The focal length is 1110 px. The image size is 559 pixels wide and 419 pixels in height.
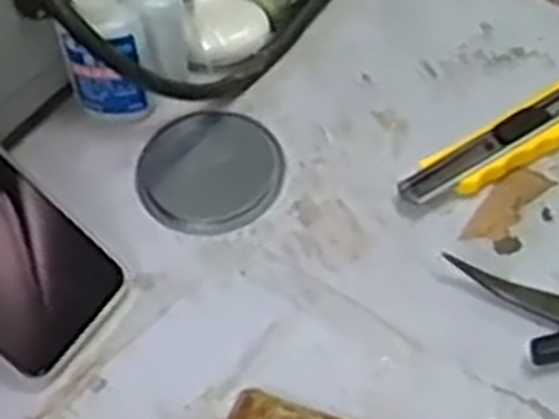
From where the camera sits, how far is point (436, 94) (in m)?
0.666

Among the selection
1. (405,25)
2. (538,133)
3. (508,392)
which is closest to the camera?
(508,392)

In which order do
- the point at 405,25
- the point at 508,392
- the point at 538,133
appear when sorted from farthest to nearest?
the point at 405,25 → the point at 538,133 → the point at 508,392

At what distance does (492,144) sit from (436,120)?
49 mm

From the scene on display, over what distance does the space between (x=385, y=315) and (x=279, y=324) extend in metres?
0.056

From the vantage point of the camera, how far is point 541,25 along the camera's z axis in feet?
2.248

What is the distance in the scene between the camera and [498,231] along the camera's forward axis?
0.603 meters

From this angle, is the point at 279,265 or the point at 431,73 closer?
the point at 279,265

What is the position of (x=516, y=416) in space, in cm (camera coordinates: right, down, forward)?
(11.7, 10.2, 54.3)

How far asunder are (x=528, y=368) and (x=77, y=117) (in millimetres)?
299

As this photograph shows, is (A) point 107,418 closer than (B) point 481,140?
Yes

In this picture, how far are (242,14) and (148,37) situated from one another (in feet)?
0.261

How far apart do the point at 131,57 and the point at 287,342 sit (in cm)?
18.0

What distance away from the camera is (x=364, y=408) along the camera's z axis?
0.551 metres

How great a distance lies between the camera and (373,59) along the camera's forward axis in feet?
2.235

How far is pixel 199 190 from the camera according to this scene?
0.632 meters

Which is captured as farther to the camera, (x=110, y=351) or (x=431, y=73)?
(x=431, y=73)

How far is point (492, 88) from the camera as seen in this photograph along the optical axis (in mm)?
667

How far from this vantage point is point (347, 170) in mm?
634

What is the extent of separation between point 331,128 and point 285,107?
3.1 centimetres

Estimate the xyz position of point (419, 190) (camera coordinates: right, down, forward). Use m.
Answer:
(0.077, -0.011, 0.609)

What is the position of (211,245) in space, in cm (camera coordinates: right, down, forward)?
(-3.7, 2.0, 61.3)

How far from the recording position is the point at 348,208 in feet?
2.034
